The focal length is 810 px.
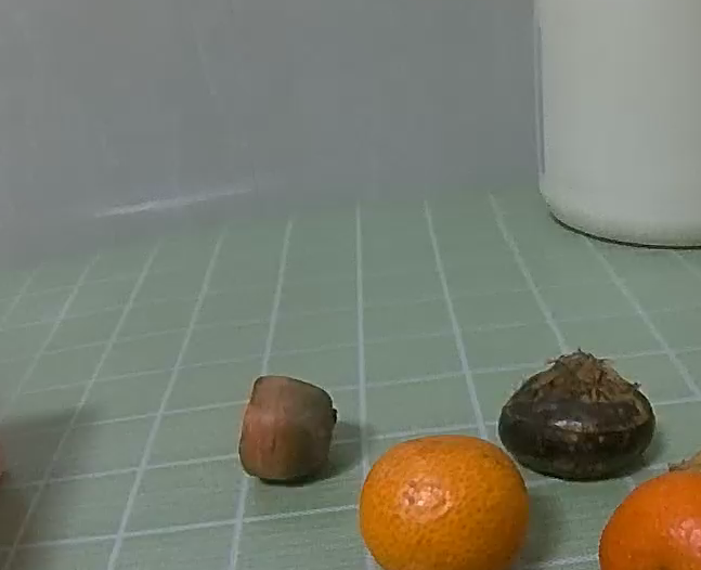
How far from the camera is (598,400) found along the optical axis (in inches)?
8.29

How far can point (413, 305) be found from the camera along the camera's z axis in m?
0.340

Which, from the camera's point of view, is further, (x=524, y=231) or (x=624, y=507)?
(x=524, y=231)

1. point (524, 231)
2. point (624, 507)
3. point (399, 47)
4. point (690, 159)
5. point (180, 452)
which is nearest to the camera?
point (624, 507)

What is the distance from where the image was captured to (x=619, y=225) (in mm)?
371

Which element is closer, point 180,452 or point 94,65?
point 180,452

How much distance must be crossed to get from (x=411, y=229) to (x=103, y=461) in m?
0.224

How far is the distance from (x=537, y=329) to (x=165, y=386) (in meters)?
0.144

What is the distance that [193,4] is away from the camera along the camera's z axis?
45.9cm

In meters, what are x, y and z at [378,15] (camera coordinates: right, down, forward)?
(0.011, -0.159, 0.458)

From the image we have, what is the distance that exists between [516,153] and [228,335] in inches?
8.99

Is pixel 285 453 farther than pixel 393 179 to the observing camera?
No

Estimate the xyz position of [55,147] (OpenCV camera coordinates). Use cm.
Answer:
(-18.8, -9.3, 49.2)

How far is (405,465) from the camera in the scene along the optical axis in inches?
6.95

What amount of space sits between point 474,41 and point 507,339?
229 millimetres

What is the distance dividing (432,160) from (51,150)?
240mm

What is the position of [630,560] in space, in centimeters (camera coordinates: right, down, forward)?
(5.5, 5.4, 14.6)

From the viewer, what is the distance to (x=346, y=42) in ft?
1.523

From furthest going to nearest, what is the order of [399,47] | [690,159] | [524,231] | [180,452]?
[399,47], [524,231], [690,159], [180,452]

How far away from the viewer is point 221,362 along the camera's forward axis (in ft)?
1.038

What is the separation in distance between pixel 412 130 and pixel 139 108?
0.545ft

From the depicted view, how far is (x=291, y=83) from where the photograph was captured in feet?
1.554

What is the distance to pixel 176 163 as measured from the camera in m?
0.493
